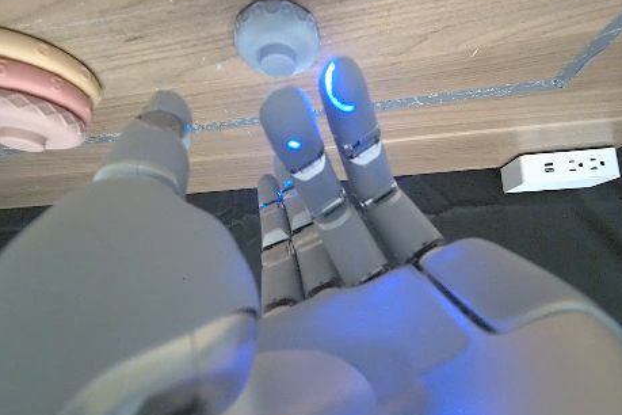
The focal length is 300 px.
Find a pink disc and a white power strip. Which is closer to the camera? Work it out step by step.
Pink disc: pixel (12, 117), depth ≈ 21.3 cm
White power strip: pixel (572, 170), depth ≈ 47.6 cm
Compare the depths: 21.3 < 47.6
Closer to the camera: pink disc
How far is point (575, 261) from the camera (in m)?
0.50
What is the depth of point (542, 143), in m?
0.45
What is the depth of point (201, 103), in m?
0.31
